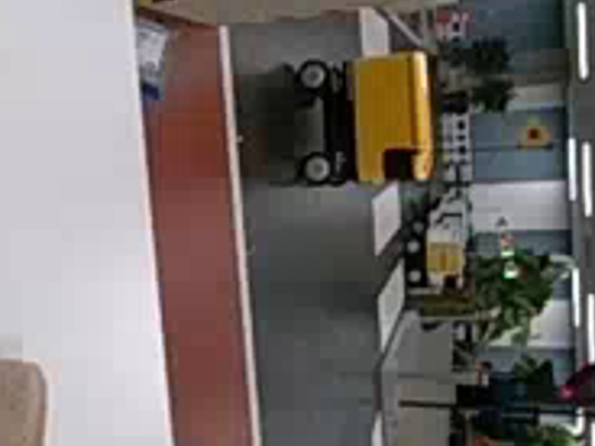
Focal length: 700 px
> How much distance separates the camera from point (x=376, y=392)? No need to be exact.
662 centimeters
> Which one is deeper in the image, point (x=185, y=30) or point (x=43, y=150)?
Point (x=185, y=30)
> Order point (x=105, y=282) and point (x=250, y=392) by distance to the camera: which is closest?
Point (x=105, y=282)
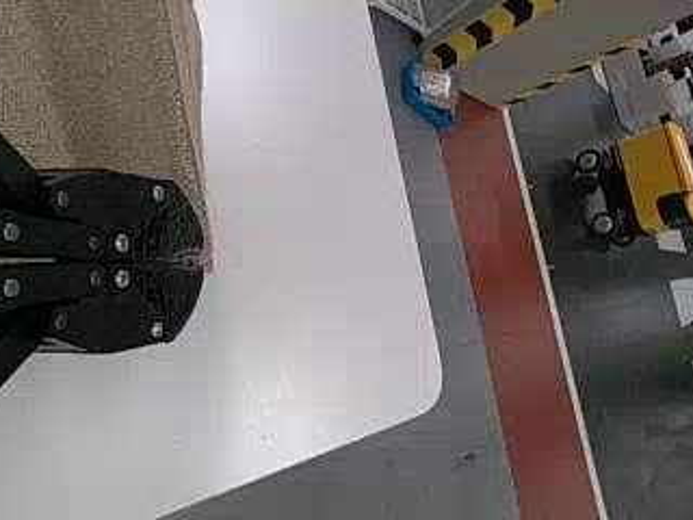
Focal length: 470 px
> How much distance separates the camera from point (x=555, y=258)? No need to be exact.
300 centimeters
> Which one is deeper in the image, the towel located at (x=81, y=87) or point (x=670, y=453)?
Point (x=670, y=453)
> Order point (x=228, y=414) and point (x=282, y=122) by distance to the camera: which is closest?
Point (x=228, y=414)
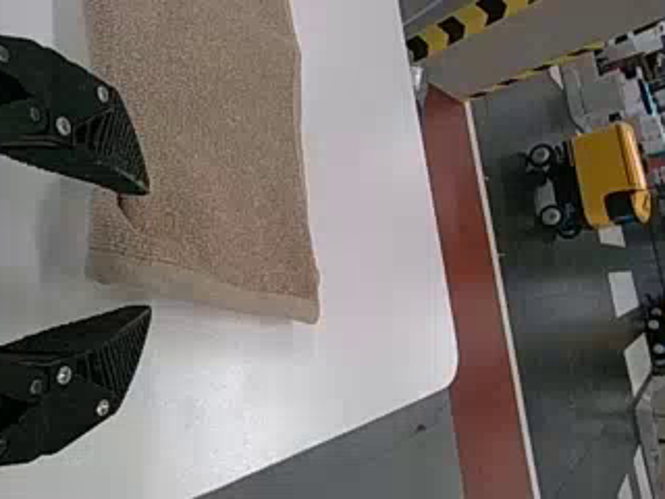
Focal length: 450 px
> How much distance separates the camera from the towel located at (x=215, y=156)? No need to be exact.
28 centimeters
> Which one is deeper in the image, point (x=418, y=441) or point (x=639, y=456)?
Point (x=639, y=456)
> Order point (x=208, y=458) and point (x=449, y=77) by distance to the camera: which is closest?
Point (x=208, y=458)
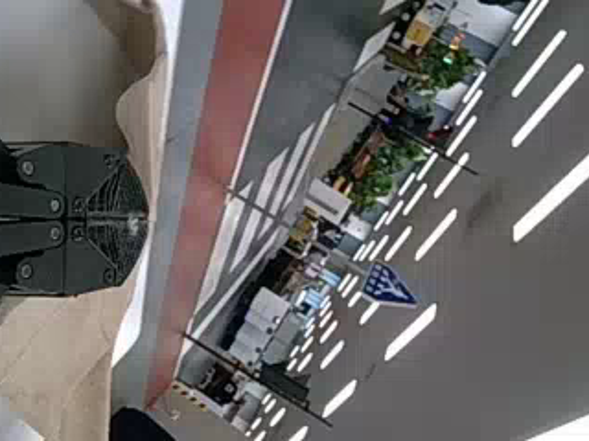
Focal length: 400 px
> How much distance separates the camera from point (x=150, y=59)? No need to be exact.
47 centimeters
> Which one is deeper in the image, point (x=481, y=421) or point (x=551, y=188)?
Point (x=551, y=188)
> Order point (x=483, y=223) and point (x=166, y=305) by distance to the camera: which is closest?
Point (x=166, y=305)
